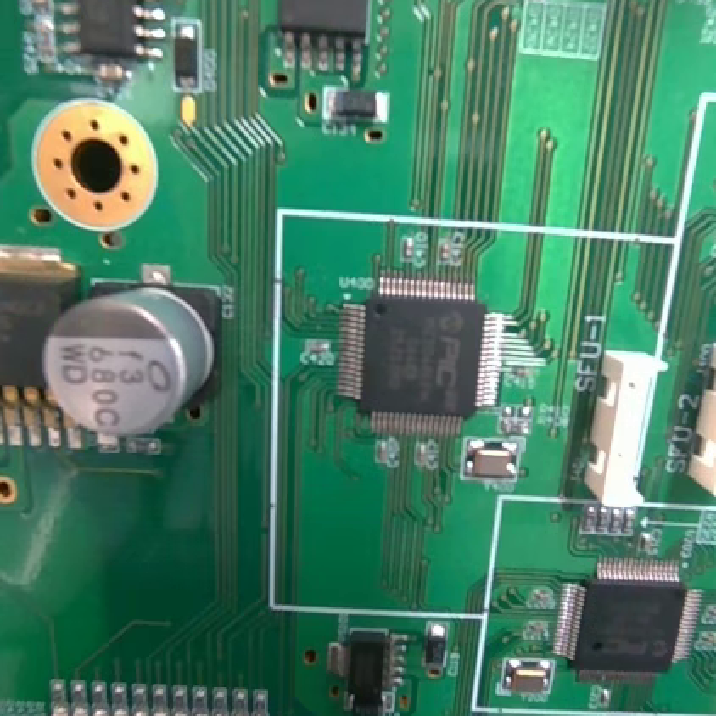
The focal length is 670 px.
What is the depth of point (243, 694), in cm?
6.6
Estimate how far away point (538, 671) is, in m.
0.066
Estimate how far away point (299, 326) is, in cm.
5.5
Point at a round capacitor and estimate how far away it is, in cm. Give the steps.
Position in the image: (128, 365)
Edge pixels: (46, 382), (214, 344)
Span in the image = sqrt((214 - 46)^2 + (382 - 344)^2) = 172 px
Physical span: about 1.3 cm
Depth = focal length * physical span / span in the image = 670 * 1.3 / 172 = 5.1 cm
